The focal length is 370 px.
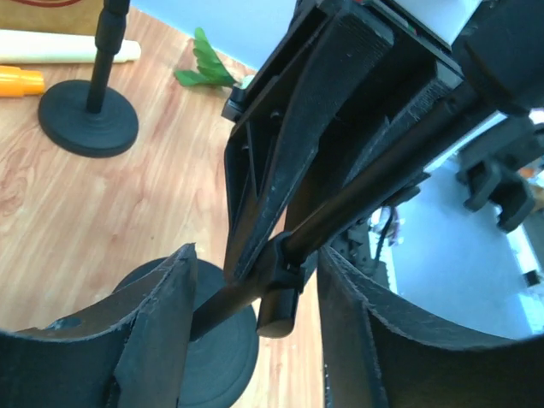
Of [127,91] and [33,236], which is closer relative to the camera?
[33,236]

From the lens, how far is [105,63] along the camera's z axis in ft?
1.20

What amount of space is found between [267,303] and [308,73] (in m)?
0.09

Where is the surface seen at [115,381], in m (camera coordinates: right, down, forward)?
(-0.028, 0.031, 0.063)

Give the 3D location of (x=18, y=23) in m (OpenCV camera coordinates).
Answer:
(-0.285, -0.203, 0.403)

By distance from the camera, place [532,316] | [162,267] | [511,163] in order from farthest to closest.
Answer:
[511,163], [532,316], [162,267]

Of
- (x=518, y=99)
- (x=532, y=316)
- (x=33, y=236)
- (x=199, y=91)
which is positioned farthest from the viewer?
(x=532, y=316)

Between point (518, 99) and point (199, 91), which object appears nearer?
point (518, 99)

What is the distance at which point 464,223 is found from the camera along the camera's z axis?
0.77 m

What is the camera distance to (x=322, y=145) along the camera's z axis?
0.18 metres

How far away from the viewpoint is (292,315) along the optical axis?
140 millimetres

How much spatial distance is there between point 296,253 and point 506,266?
779 mm

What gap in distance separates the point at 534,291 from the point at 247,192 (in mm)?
823

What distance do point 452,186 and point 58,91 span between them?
2.510 feet

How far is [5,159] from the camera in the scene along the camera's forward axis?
0.36 metres

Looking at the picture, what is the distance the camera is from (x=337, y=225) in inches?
5.21

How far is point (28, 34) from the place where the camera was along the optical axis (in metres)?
0.41

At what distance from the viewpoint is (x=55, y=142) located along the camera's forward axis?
39.3 centimetres

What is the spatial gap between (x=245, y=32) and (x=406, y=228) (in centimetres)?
46.5

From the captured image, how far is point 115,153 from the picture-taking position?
424 mm

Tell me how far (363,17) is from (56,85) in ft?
1.34

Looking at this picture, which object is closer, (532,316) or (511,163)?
(532,316)

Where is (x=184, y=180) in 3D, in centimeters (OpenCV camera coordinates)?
(-11.0, -3.0, 46.0)
